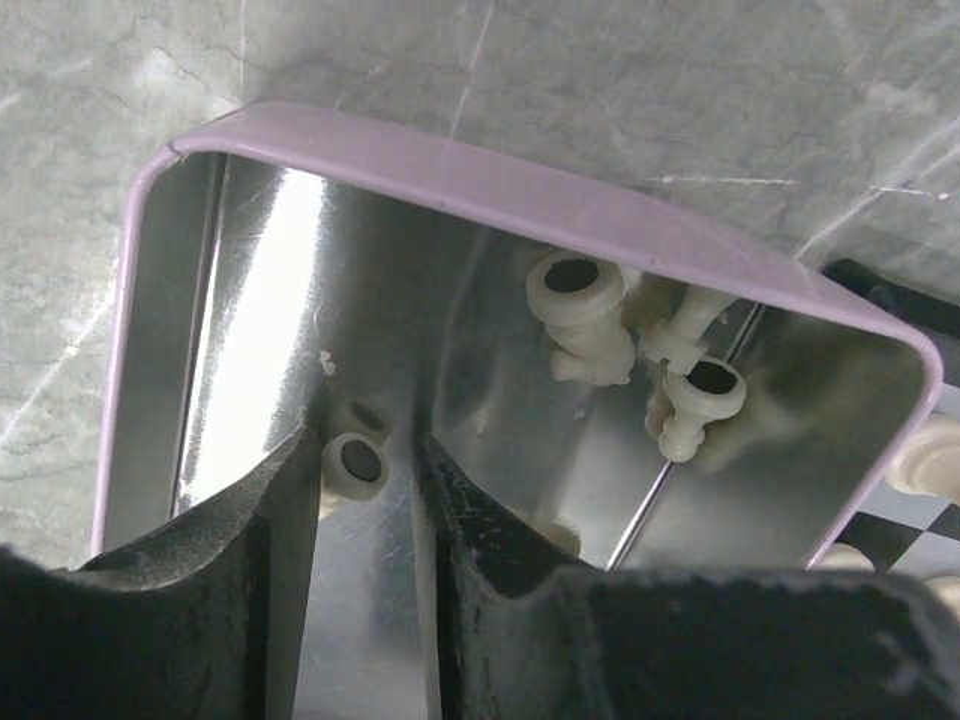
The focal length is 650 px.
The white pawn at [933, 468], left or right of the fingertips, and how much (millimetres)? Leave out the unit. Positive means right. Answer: 112
